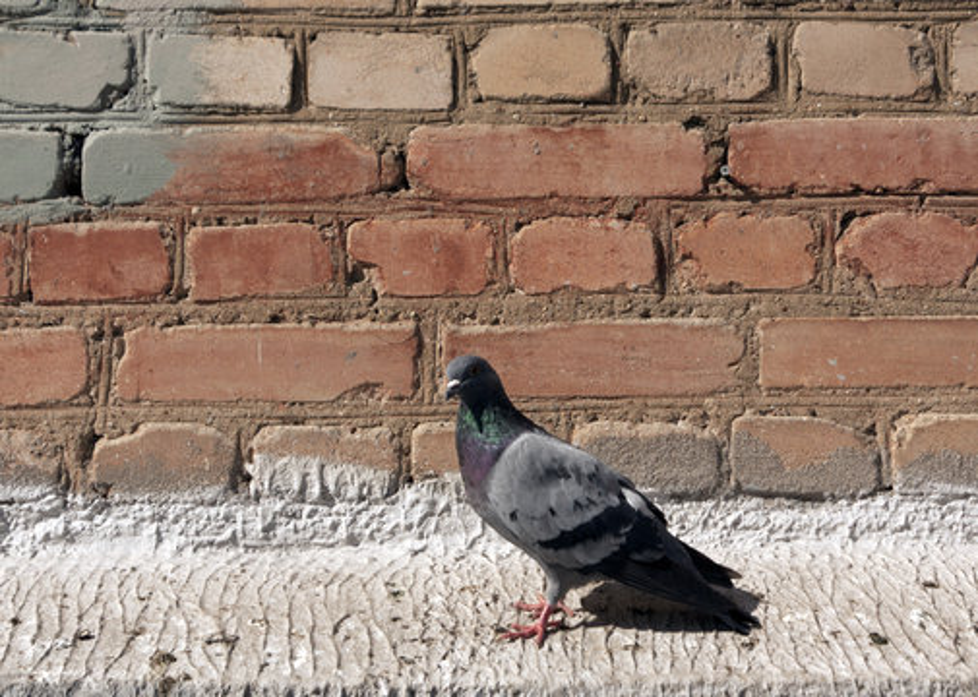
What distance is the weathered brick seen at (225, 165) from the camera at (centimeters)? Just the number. 128.1
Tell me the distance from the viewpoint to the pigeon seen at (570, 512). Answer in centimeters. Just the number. 117.2
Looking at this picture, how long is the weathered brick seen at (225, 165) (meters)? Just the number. 0.242
